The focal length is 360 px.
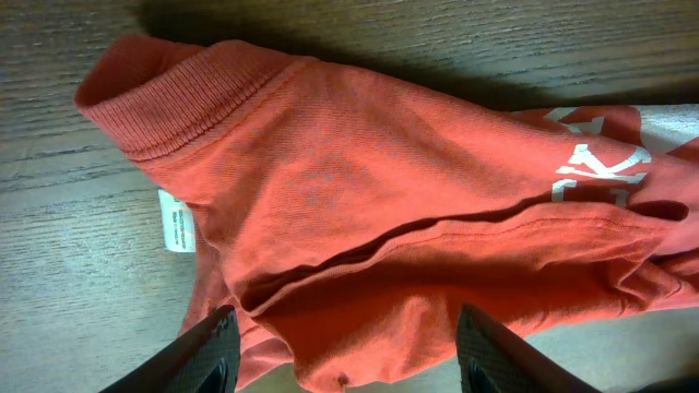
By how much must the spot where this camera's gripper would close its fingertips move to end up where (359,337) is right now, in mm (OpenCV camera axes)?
(5, 30, 65)

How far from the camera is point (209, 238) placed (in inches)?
5.40

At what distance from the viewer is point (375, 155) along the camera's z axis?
0.130 meters

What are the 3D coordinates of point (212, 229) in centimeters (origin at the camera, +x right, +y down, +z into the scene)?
(-5.3, 1.3, 13.6)

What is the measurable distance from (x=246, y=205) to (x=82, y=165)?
66 millimetres

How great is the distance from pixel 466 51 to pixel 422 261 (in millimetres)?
95

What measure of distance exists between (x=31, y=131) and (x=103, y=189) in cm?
3.0

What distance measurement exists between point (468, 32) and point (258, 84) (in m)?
0.079

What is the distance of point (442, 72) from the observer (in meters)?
0.136

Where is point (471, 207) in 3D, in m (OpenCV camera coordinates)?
(0.054, 0.005, 0.158)

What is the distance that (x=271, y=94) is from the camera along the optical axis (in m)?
0.111

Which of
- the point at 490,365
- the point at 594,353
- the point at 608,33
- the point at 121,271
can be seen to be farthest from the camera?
the point at 594,353

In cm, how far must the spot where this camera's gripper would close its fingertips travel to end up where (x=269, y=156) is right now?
6.1

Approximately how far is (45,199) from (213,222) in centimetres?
7.0

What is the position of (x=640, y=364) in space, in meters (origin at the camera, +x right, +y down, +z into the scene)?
(0.267, 0.154, 0.323)

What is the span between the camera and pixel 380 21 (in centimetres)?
12.2

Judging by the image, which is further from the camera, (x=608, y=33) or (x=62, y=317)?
(x=62, y=317)

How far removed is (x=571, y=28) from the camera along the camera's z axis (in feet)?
0.443

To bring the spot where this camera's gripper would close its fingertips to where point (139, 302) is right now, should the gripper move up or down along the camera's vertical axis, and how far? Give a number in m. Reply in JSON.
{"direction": "down", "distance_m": 0.020}

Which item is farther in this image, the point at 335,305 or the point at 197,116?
the point at 335,305

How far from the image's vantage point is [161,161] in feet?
0.363

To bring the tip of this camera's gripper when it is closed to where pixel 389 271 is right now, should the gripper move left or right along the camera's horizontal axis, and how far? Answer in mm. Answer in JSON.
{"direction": "right", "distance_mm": 20}

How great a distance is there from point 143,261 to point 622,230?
23.8 centimetres

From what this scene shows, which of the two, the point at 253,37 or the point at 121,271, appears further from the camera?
the point at 121,271

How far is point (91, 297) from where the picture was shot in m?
0.172

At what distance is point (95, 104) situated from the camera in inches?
3.90

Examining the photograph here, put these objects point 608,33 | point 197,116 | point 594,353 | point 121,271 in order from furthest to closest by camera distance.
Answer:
point 594,353
point 121,271
point 608,33
point 197,116
